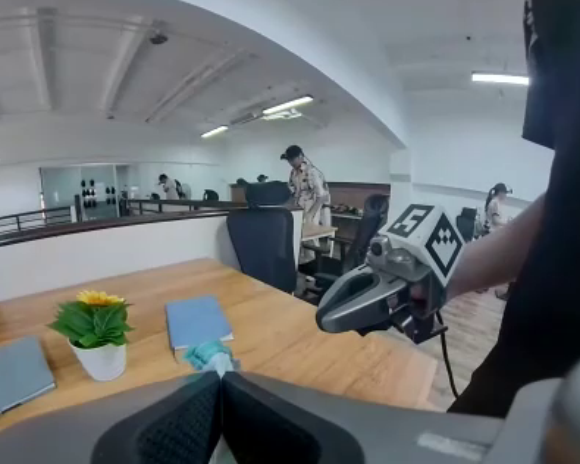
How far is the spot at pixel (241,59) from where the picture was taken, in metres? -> The spot at pixel (241,59) has a depth from the camera of 3.142m.
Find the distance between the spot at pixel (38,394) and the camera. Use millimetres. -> The spot at pixel (38,394) sits 159mm from the camera.
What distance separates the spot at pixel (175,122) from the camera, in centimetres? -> The z-distance from the camera to the spot at pixel (175,122) is 529.9cm.
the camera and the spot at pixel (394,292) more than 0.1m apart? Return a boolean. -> True
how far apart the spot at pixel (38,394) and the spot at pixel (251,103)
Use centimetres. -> The straight-line distance between the spot at pixel (38,394) and the spot at pixel (251,103) is 564.1cm.
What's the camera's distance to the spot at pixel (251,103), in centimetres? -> The depth of the spot at pixel (251,103) is 477.1cm.
